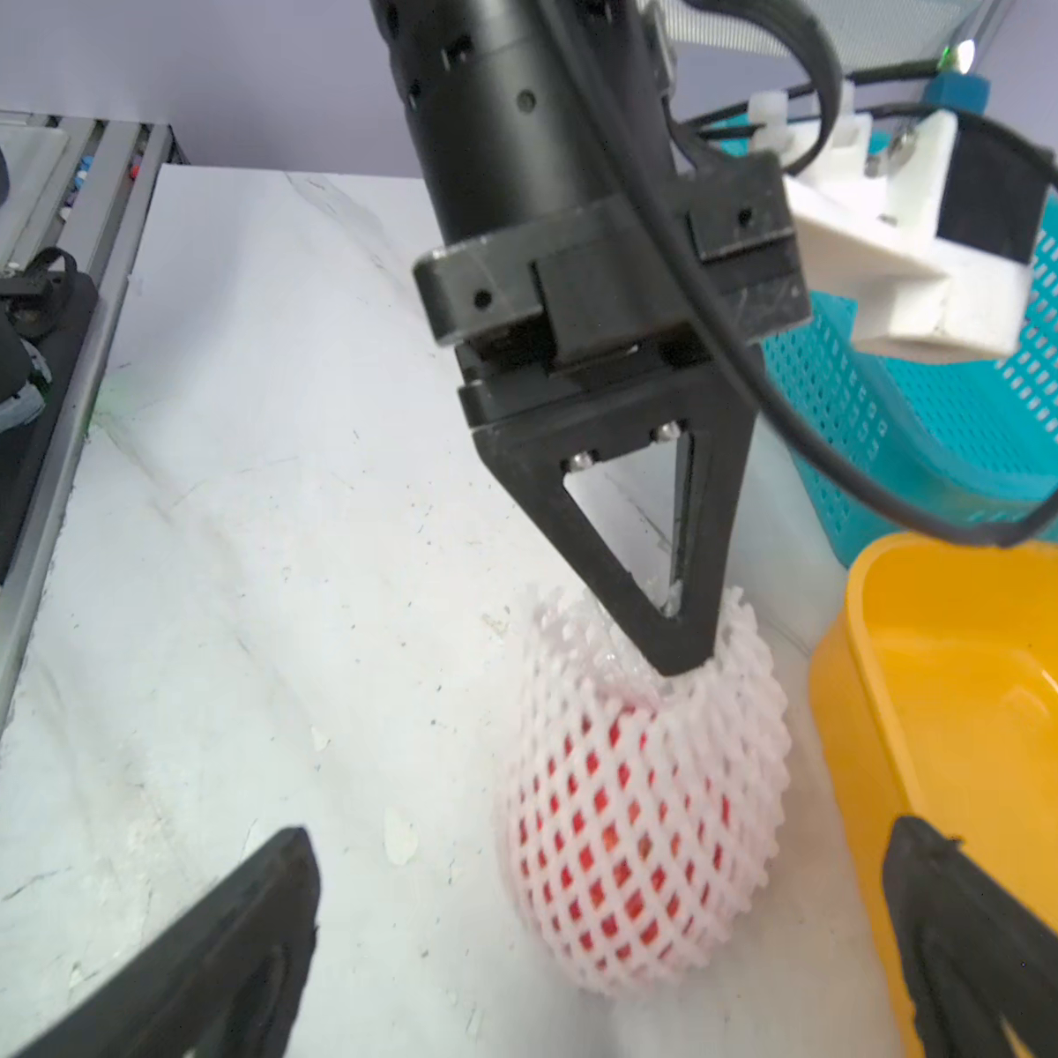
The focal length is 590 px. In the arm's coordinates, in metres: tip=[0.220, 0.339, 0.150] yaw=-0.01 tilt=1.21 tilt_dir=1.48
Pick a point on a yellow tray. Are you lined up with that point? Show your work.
Yellow tray: pixel (1024, 703)
Spot straight below the gripper: (508, 975)
Gap right in the image ≈ 0.236 m
Gap up in the image ≈ 0.105 m
Image right, in the arm's axes = (cos(yaw), sin(yaw)) = (cos(-0.01), sin(-0.01)) = (1.000, -0.010)
Image up, in the arm's axes = (-sin(yaw), cos(yaw)) = (0.010, 1.000)
Move = gap right * image right + gap up * image up = 0.236 * (1.000, -0.010) + 0.105 * (0.010, 1.000) = (0.237, 0.103) m
Goal = tip + move = (0.220, 0.339) + (0.237, 0.103) = (0.457, 0.442) m
Distance to move = sqrt(0.237^2 + 0.103^2) = 0.258 m
Lined up (within 0.02 m)? 0.258 >= 0.02, so no
